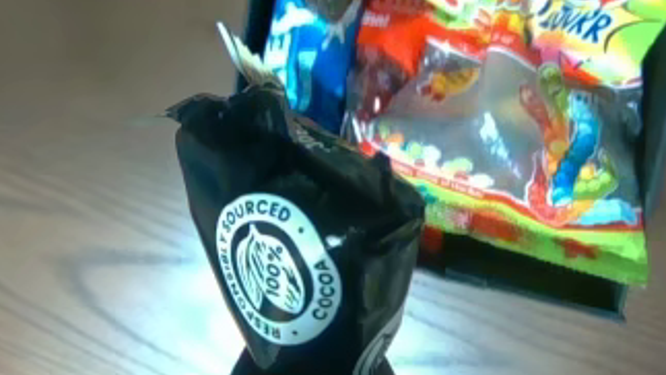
1. Guess how far pixel (x=186, y=50) is from the lens.
Options: 89 centimeters | 41 centimeters | 195 centimeters
41 centimeters
2. Guess how far pixel (x=450, y=130) is from the lens.
Options: 49 centimeters | 29 centimeters
29 centimeters
3. Guess how far pixel (x=69, y=291) is from the lens.
Options: 46 centimeters | 26 centimeters
46 centimeters
4. Guess how far pixel (x=526, y=83) is from the lens.
Options: 10 centimeters | 29 centimeters | 14 centimeters | 20 centimeters
29 centimeters
